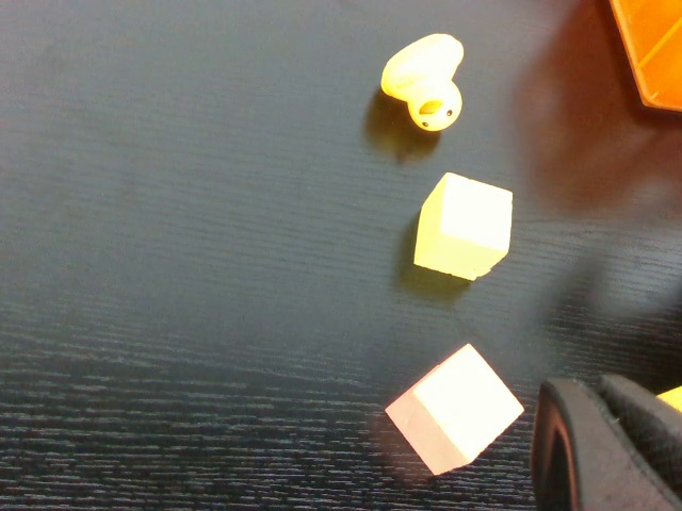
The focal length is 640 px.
In this image, the depth of the spot at pixel (216, 295) is roughly 31 centimetres.
Looking through the camera, the spot at pixel (372, 26) is about 42 centimetres away.
The estimated depth of the spot at pixel (624, 473) from the camera is 8 centimetres.
From the lens, the spot at pixel (80, 190) is about 32 centimetres away.
In camera coordinates, the spot at pixel (646, 301) has a depth of 37 centimetres.
The camera is separated from the spot at pixel (370, 247) by 34 centimetres.
Between the spot at pixel (80, 190) and the spot at pixel (372, 26), the distance is 22 centimetres.
The range from the camera to the spot at pixel (261, 58) is 38 centimetres.
